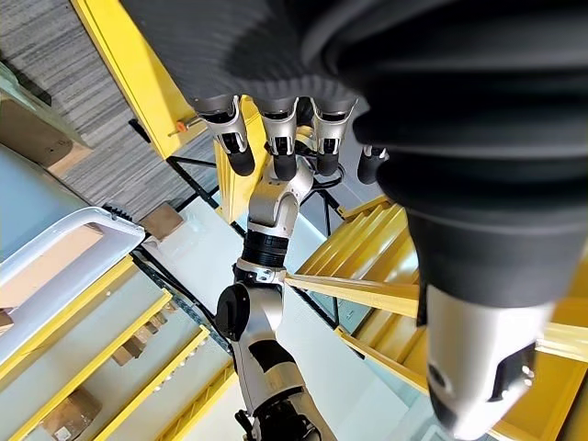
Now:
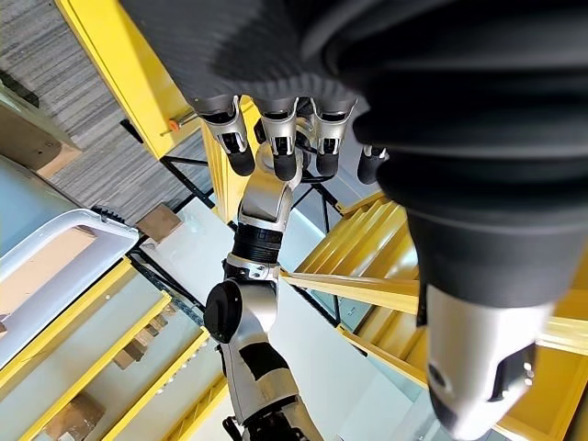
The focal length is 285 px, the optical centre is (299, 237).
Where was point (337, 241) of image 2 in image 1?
[338, 244]
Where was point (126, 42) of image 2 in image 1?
[140, 46]
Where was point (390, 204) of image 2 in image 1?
[391, 209]
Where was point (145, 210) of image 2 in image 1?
[149, 208]
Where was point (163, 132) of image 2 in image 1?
[171, 133]
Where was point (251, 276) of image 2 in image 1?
[258, 279]
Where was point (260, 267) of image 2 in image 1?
[267, 271]
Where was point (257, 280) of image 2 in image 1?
[264, 283]
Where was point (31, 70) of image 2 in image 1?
[45, 69]
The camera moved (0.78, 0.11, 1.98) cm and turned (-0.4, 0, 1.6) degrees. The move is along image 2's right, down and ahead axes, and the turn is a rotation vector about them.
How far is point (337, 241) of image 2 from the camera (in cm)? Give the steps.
Match in image 1: (338, 244)
Lens distortion: small
With the camera's turn undone = (338, 244) rotated by (0.4, 0, -1.6) degrees = (338, 241)
Shift in x = 338 - 337 = 1 px, too small to triangulate
Depth by eye ≈ 119.7 cm
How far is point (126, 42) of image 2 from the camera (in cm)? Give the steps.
Match in image 1: (140, 46)
Lens distortion: small
With the camera's turn undone = (140, 46) rotated by (0.4, 0, -1.6) degrees = (134, 48)
Shift in x = 134 - 126 = 8 px, too small to triangulate
Depth by eye ≈ 72.8 cm
